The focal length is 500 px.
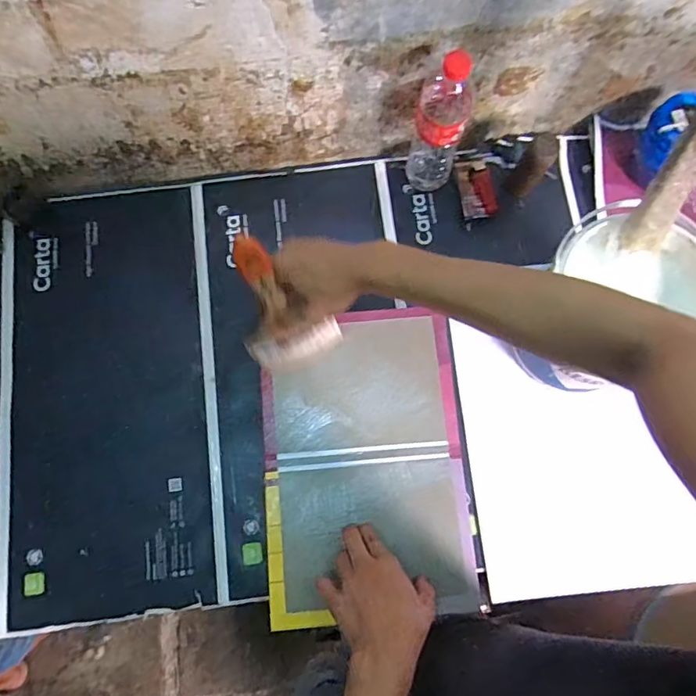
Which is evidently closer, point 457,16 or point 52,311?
point 457,16

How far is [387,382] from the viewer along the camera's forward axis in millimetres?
618

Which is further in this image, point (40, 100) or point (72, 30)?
point (40, 100)

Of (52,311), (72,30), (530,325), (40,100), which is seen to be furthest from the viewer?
(52,311)

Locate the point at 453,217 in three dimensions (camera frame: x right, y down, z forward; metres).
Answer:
(0.159, -0.195, 0.747)

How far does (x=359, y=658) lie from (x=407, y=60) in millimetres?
652

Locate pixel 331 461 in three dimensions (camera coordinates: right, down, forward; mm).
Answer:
(-20, 136, 597)

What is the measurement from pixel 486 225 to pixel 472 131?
0.15 metres

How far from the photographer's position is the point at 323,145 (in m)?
0.75

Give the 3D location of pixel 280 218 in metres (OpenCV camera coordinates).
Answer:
(-0.103, -0.197, 0.760)

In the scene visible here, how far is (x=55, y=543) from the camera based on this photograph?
66.1 cm

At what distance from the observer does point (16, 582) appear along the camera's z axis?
651 mm

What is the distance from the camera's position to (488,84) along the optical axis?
0.66m

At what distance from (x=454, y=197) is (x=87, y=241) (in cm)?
56.1

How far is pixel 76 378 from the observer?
71.6 cm

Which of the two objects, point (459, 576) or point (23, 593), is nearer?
point (459, 576)

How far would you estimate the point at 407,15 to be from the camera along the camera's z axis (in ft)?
1.80

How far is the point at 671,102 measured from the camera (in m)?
0.65

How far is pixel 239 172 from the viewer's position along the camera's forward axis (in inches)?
30.94

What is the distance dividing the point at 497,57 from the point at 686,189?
291 millimetres

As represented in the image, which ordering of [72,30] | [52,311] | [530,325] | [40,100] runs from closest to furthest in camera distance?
[530,325]
[72,30]
[40,100]
[52,311]

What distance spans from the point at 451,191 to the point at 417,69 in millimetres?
180

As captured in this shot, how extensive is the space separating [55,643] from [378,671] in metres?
1.35
